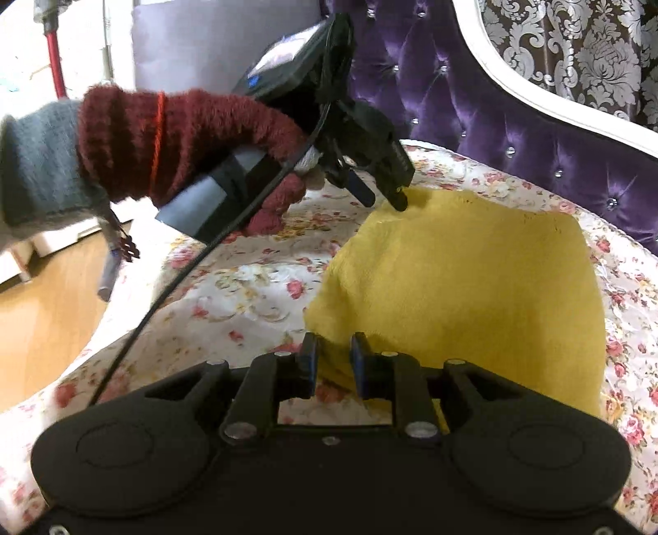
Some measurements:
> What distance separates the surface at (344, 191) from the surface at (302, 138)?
19 centimeters
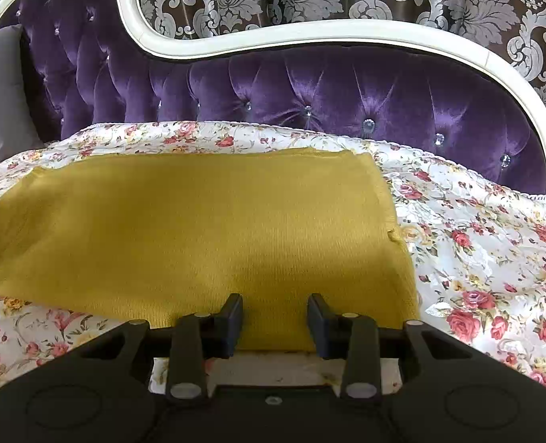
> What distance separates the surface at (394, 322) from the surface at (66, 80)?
78 centimeters
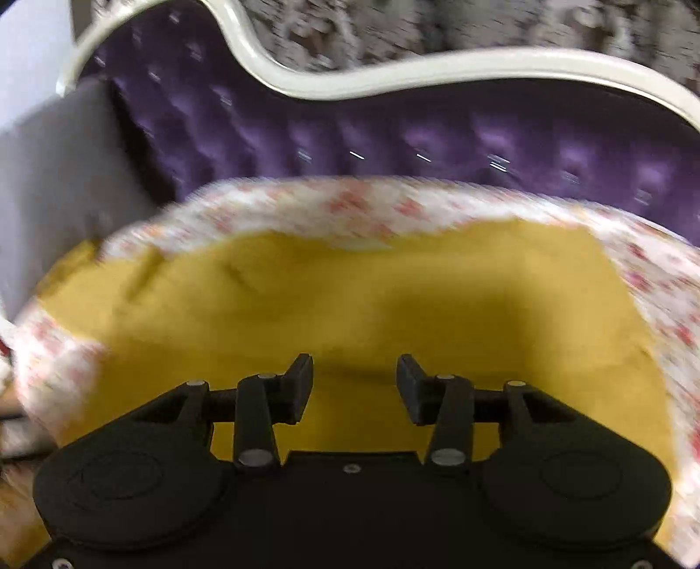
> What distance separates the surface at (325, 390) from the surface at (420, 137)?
33 centimeters
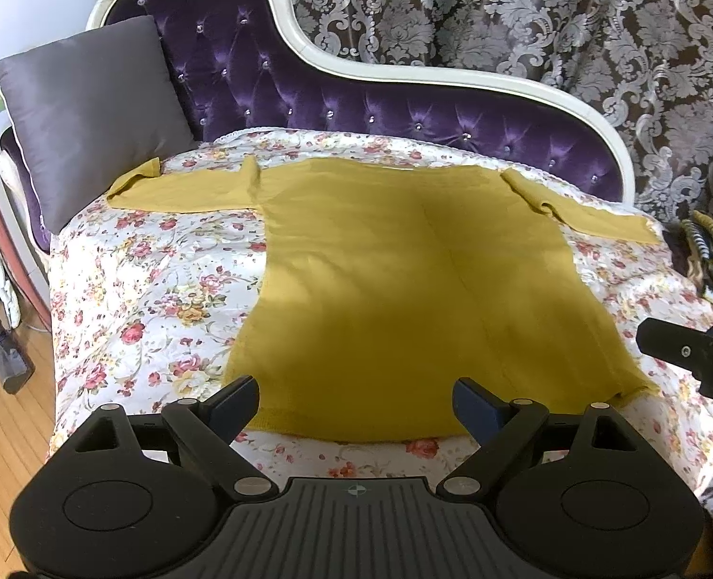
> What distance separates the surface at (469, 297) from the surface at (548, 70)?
60 centimeters
